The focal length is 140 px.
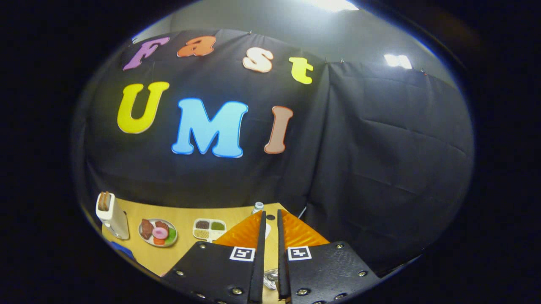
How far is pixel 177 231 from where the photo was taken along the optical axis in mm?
429

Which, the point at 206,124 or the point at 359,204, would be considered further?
the point at 359,204

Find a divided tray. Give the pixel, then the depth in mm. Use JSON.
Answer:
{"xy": [209, 229], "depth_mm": 516}

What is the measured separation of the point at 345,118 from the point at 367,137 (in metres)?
0.198

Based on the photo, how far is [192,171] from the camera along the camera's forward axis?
0.613 m

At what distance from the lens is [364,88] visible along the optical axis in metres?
0.628

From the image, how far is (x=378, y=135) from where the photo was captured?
1.983 feet

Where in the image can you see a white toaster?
(113, 215)

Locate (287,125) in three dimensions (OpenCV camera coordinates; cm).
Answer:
(8.0, -22.6, 82.1)

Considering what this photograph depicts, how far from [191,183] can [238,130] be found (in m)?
0.406

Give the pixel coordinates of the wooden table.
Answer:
(163, 258)

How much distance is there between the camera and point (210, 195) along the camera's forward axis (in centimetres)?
69.8

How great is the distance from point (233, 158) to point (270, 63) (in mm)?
670

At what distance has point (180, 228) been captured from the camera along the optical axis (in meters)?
0.458

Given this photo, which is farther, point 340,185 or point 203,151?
point 340,185

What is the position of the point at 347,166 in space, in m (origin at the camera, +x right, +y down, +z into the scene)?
(0.452, 0.061, 0.774)

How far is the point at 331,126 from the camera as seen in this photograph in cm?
86.0

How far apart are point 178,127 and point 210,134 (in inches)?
6.50

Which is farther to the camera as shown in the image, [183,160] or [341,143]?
[341,143]

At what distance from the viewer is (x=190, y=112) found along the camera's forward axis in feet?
1.731

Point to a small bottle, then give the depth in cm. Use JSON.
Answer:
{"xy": [257, 207], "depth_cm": 56.7}
